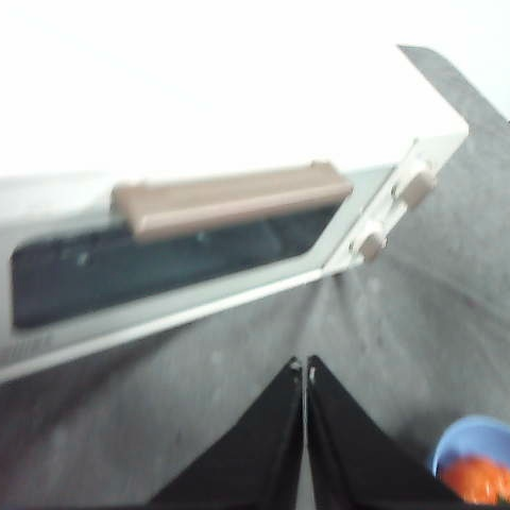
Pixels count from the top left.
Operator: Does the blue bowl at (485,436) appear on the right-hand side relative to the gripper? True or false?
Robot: true
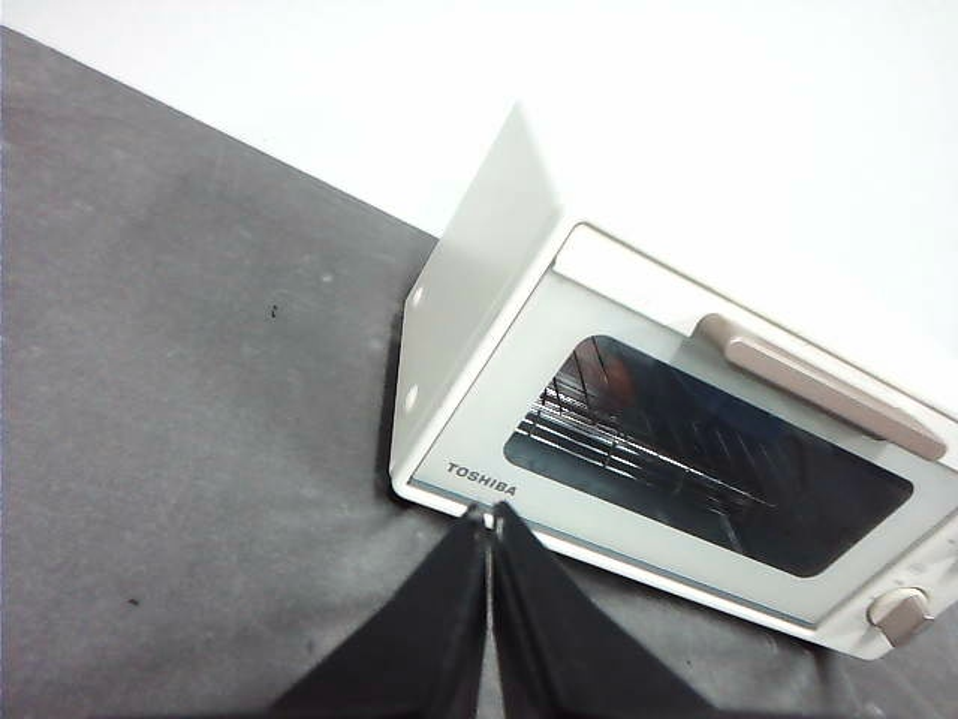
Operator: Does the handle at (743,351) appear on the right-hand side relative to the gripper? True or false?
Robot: true
